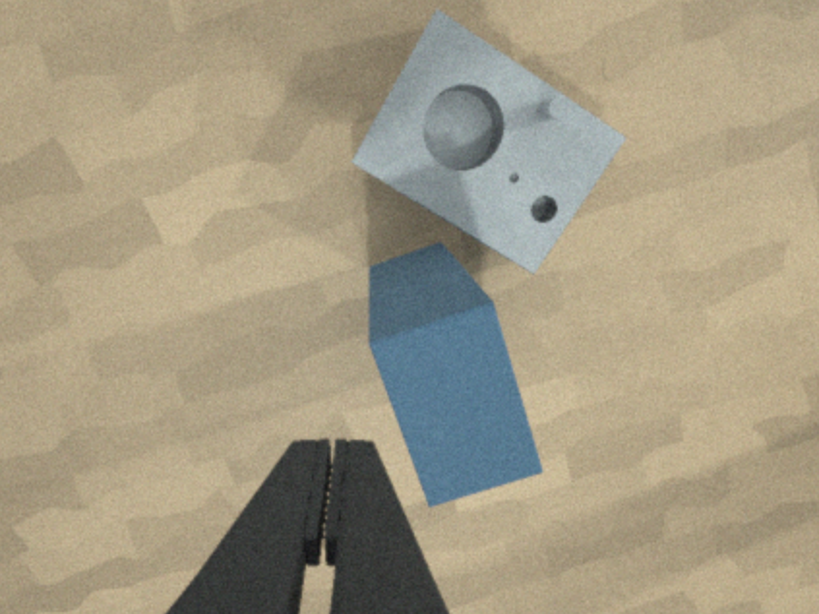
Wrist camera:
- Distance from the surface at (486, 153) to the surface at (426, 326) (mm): 130
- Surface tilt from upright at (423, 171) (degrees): 90
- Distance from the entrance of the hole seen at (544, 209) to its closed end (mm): 16
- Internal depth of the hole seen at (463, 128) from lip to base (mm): 24
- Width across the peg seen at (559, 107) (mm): 8
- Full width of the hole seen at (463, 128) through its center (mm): 36
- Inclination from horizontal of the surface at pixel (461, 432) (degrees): 0
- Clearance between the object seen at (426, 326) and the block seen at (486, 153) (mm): 11
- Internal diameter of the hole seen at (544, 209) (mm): 12
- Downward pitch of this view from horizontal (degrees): 75
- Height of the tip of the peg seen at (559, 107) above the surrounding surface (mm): 18
